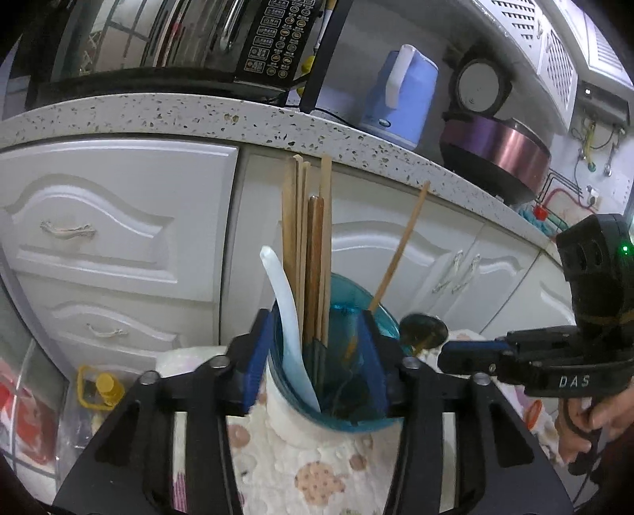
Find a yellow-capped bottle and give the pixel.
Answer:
(103, 388)

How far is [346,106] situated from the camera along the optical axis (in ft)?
1.992

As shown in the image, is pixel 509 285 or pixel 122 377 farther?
pixel 509 285

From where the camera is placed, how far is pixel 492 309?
0.645 metres

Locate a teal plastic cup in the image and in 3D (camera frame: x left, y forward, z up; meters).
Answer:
(345, 424), at (-0.019, 0.120, -0.098)

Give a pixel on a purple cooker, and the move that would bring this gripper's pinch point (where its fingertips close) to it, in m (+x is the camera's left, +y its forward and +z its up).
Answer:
[495, 147], offset (-0.443, 0.291, 0.306)

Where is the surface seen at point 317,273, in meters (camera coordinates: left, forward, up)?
(-0.003, 0.175, -0.010)

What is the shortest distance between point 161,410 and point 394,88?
549 mm

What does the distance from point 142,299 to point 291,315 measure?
0.273 metres

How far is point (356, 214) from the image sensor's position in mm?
310

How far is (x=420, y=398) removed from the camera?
5.9 centimetres

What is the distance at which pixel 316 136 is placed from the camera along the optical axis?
0.218 m

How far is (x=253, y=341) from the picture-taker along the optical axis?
93 mm

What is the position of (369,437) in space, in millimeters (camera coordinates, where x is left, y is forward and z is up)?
(-62, 211, -197)

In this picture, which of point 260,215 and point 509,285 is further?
point 509,285

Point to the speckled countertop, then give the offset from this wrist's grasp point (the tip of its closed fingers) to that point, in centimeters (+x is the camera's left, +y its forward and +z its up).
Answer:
(198, 115), offset (10.5, 4.7, 16.6)

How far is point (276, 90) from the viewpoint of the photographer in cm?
27.7

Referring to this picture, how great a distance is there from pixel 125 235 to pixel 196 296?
128 millimetres

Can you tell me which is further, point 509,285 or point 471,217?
point 509,285

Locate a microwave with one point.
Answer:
[159,40]

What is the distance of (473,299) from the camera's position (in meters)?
0.548

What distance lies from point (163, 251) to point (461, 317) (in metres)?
0.709

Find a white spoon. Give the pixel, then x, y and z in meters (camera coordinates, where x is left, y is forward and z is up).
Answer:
(281, 301), at (0.020, 0.150, -0.027)
